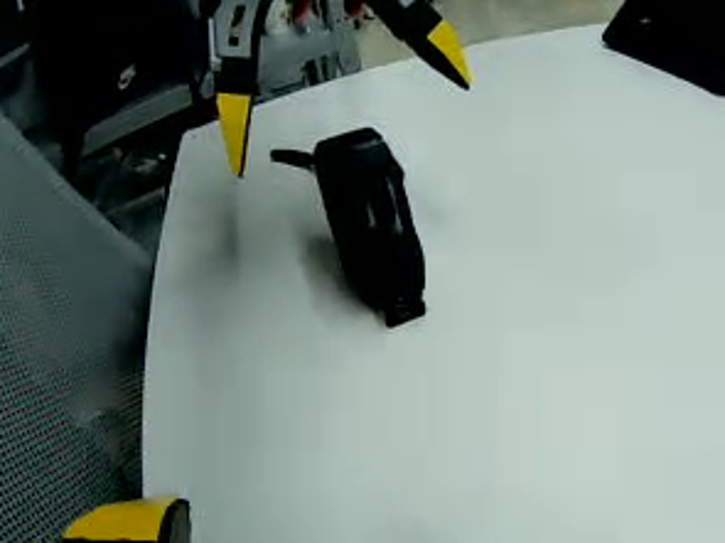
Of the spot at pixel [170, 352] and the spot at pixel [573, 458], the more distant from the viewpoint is the spot at pixel [170, 352].
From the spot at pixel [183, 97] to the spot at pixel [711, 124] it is 1.024 meters.
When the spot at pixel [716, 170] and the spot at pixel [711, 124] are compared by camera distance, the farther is the spot at pixel [711, 124].
